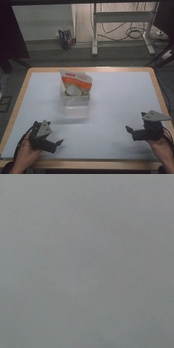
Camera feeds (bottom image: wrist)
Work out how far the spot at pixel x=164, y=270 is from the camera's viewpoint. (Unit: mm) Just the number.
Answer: 195
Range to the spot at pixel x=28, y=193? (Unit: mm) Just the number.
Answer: 234
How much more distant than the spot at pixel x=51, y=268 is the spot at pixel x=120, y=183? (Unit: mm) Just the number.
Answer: 40
